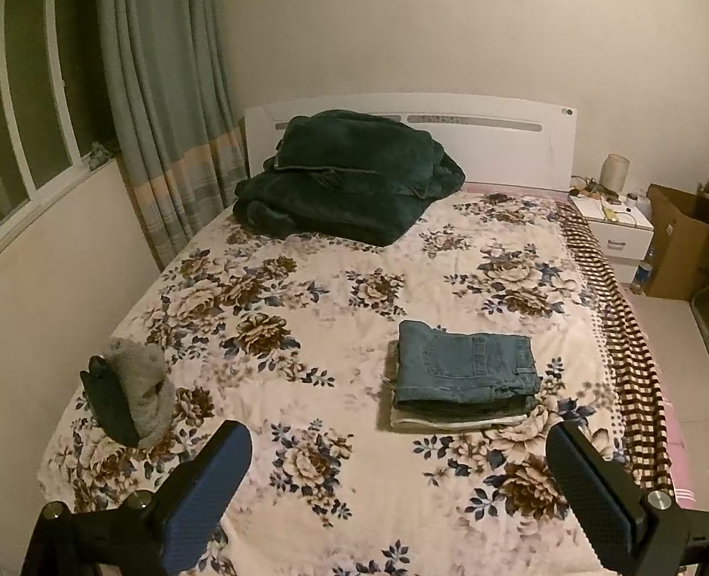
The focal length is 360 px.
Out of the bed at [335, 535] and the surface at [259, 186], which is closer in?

bed at [335, 535]

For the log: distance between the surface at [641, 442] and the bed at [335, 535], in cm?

67.9

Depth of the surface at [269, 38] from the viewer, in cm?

156.3

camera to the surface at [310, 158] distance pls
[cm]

142.5

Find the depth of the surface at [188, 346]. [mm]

958

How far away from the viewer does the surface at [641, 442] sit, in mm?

543

